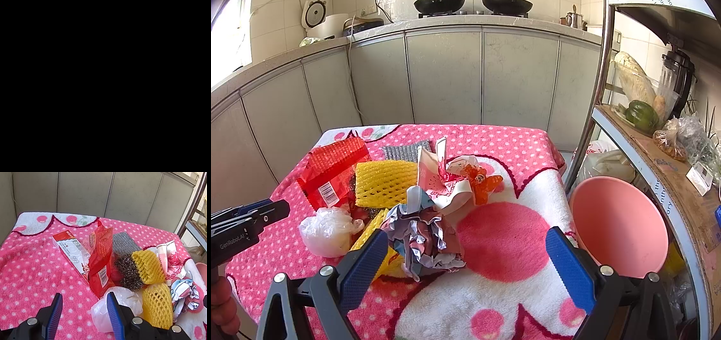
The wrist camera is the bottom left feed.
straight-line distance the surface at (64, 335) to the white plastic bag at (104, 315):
6 cm
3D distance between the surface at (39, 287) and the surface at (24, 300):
3 cm
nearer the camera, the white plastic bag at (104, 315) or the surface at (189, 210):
the white plastic bag at (104, 315)
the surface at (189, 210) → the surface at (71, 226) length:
67 cm
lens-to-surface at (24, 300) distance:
17 cm
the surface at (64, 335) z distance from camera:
15 cm
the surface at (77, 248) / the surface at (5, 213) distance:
89 cm
